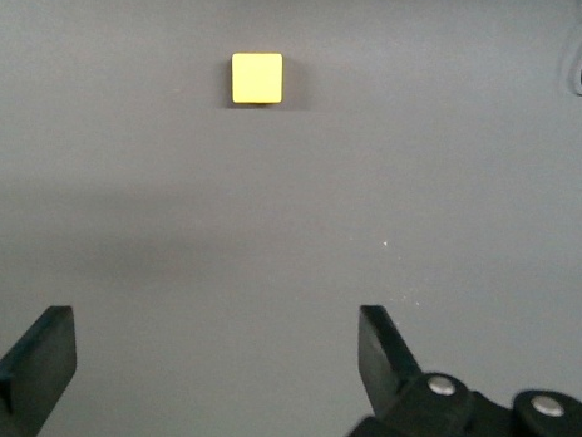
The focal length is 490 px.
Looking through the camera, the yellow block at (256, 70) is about 497 mm away.
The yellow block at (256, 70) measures 50 mm across.
